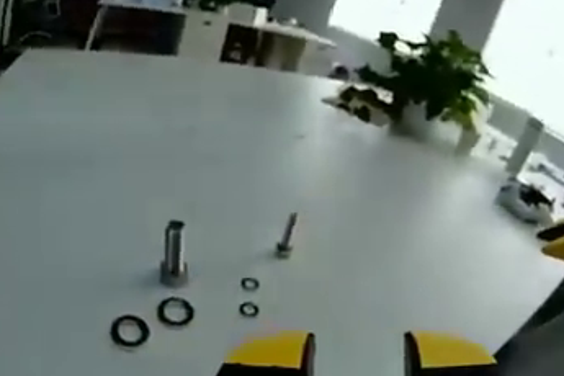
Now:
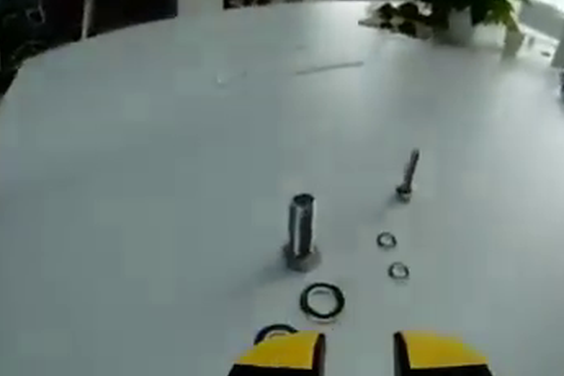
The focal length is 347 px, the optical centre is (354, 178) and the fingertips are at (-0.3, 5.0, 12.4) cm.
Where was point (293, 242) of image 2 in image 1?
[167, 260]
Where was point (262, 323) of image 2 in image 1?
[122, 313]
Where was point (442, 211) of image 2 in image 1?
[316, 272]
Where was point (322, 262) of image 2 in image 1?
[189, 284]
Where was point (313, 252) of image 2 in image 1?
[182, 273]
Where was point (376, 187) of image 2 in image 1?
[260, 239]
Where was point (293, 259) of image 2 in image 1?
[166, 274]
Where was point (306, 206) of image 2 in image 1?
[177, 231]
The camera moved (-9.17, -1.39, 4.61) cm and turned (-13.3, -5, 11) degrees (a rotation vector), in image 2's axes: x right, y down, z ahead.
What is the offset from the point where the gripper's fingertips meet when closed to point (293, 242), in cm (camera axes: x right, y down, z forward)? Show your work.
Match in image 1: (167, 260)
Lens distortion: too large to triangulate
Depth by eye ≈ 26.7 cm
Right of the camera ≈ -4.8 cm
Down from the camera ≈ 5.1 cm
From the fingertips = (right, down, depth) - fingertips = (-4.8, 5.1, 26.7) - (-0.3, 5.0, 12.4) = (-4.5, 0.1, 14.3) cm
Between the fingers? no
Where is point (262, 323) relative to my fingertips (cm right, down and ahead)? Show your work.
Match in image 1: (122, 313)
Lens distortion: too large to triangulate
Depth by eye ≈ 23.3 cm
Right of the camera ≈ -6.7 cm
Down from the camera ≈ 10.7 cm
From the fingertips = (right, down, depth) - fingertips = (-6.7, 10.7, 23.3) - (-0.3, 5.0, 12.4) = (-6.4, 5.7, 10.9) cm
Between the fingers? no
